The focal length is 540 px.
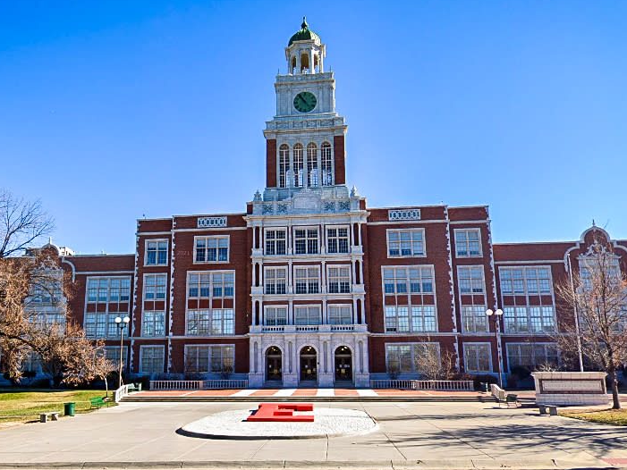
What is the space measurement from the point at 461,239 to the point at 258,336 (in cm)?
2158

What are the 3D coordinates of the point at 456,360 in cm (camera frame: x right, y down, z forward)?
(1287, 1133, 4880)

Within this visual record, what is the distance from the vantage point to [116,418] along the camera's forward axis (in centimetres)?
2607

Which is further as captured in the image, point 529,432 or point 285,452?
point 529,432

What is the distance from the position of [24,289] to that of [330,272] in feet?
91.3

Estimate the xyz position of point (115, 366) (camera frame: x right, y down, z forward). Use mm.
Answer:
(-18559, 12382, 49545)

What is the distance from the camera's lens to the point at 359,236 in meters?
50.8

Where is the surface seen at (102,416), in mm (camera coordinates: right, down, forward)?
(-10864, 9366, 27082)

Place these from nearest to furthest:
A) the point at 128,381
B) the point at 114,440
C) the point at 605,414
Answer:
1. the point at 114,440
2. the point at 605,414
3. the point at 128,381

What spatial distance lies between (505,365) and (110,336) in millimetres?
38486

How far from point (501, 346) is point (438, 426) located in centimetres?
3233

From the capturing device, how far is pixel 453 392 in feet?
126

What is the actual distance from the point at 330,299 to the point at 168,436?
102 ft

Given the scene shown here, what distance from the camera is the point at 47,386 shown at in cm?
5053

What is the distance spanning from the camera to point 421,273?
51.4 m

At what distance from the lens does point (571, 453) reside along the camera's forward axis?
49.3 feet

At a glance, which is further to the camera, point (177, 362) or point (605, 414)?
point (177, 362)

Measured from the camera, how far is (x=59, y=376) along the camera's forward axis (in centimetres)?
5096

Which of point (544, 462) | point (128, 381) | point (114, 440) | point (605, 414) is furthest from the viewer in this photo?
point (128, 381)

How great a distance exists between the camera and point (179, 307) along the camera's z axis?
170 ft

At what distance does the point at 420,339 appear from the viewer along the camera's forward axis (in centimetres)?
4950

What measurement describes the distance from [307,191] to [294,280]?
9014mm
